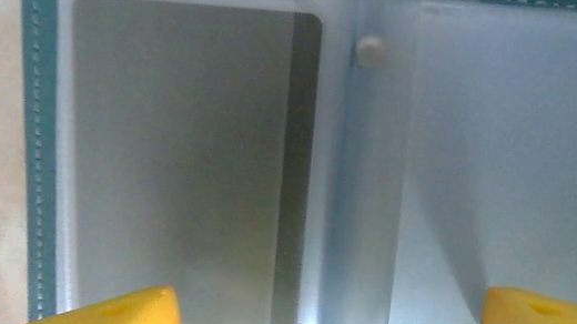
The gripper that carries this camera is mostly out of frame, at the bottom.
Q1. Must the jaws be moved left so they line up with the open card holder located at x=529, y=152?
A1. No

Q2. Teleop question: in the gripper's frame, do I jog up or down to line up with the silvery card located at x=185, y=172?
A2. Up

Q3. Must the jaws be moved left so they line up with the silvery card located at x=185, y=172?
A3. Yes

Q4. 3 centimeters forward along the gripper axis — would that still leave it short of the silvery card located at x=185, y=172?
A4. No

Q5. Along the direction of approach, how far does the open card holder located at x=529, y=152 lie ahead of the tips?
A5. 0.3 inches

